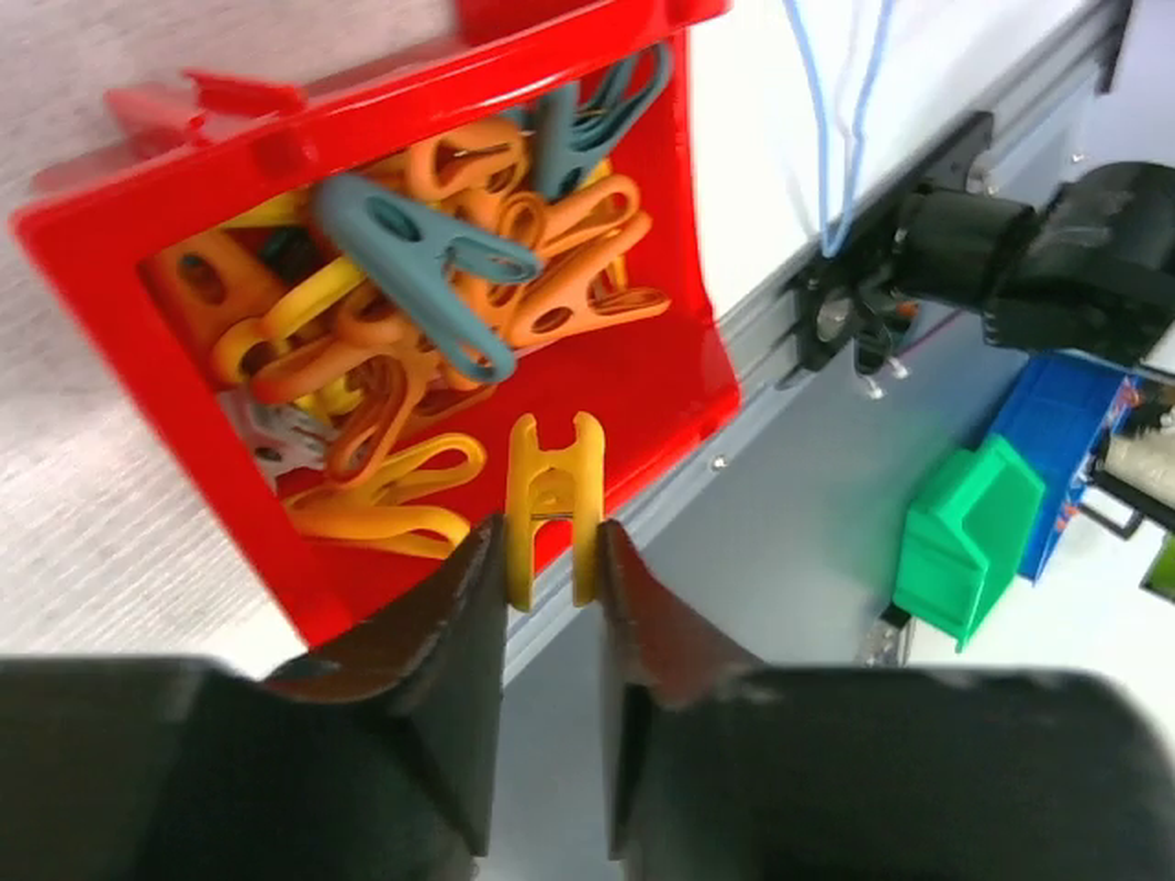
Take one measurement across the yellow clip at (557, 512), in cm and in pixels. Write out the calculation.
Actual size ≈ 1.8 cm
Edges: (505, 512), (603, 512)
Apparent size = 603 - 505 = 98 px
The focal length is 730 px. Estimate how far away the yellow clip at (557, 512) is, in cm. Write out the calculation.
Distance from the camera = focal length · actual size / apparent size = 730 · 1.8 / 98 = 13.4 cm
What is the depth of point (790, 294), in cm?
37.1
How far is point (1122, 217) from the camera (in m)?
0.318
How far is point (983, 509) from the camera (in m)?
0.718
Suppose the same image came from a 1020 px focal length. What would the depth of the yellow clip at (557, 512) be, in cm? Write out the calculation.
Distance from the camera = focal length · actual size / apparent size = 1020 · 1.8 / 98 = 18.7 cm
